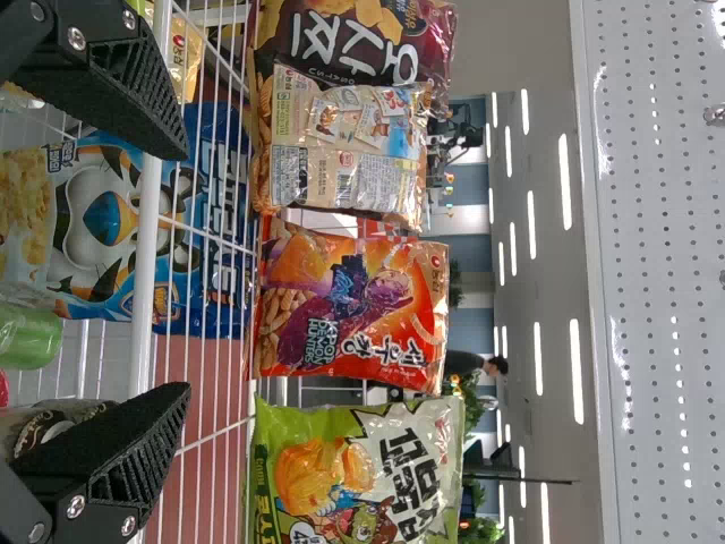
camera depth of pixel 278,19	46.6 cm
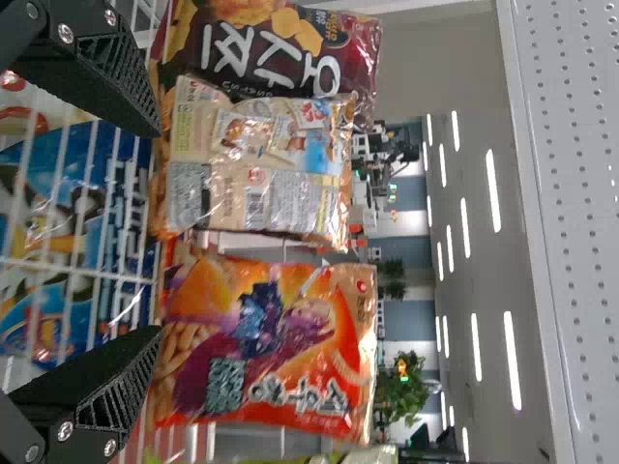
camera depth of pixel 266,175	36.2 cm
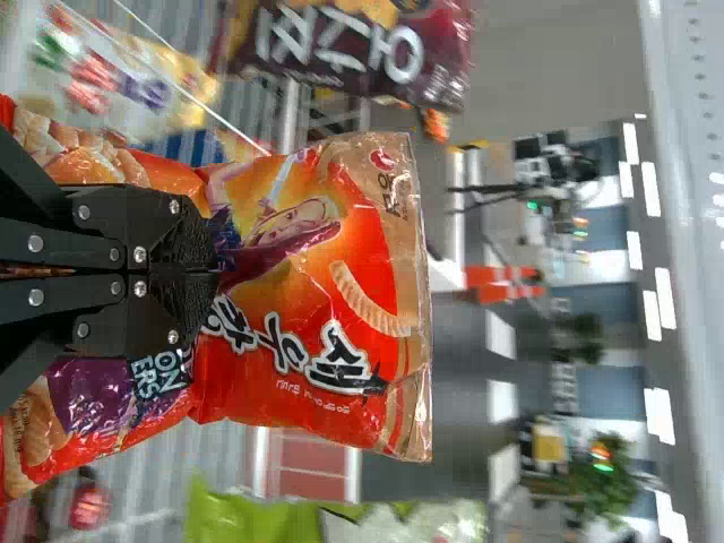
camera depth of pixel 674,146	29.9 cm
